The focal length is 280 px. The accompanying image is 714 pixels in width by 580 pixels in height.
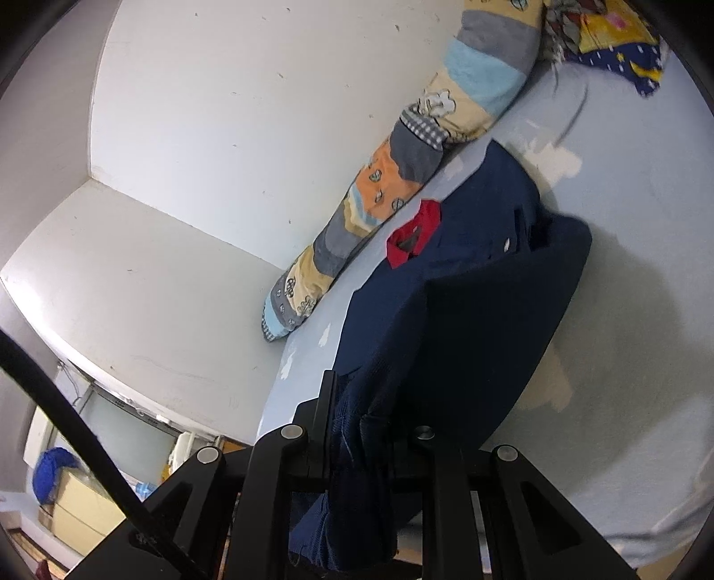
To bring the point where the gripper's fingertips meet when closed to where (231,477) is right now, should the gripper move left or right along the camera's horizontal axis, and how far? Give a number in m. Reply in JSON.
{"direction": "left", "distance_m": 0.036}

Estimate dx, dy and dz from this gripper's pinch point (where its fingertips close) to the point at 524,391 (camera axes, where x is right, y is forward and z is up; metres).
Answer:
(0.154, 0.075, -0.041)

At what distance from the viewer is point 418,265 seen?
1.524 ft

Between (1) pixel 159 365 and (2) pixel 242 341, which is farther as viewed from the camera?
(2) pixel 242 341

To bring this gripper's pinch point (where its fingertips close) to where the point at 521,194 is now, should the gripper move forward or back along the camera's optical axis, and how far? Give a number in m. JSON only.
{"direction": "forward", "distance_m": 0.140}

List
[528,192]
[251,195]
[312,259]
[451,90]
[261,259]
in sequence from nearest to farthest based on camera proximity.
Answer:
[528,192] < [451,90] < [312,259] < [251,195] < [261,259]

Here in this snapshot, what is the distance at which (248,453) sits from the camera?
0.07 m

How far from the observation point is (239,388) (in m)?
1.22

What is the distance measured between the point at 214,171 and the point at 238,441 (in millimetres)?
1403

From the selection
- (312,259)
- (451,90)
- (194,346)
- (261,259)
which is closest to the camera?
(451,90)

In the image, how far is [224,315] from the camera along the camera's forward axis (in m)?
1.37

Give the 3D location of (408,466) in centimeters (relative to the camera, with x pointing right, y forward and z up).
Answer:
(1.6, 7.0, -4.7)

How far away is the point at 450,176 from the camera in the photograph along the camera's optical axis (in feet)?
1.84

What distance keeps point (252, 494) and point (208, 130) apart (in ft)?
5.05

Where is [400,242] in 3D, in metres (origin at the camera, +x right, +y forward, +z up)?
(0.110, 0.614, 0.144)

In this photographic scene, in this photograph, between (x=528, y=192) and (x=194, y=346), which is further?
(x=194, y=346)

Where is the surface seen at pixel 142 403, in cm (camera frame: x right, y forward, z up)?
(-114.9, 110.7, -53.5)

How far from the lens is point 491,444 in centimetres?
20.4

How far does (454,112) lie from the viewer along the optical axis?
48.3 cm

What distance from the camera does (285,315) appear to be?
1240mm

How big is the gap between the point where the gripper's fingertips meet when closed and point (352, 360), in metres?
0.41

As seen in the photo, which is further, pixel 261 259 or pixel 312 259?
pixel 261 259

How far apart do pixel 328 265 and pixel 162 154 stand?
4.011ft

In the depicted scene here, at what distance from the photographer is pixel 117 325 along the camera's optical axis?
961mm

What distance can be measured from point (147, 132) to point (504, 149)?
1677 mm

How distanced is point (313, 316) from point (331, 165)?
0.74 metres

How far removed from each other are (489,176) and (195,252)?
1.58 metres
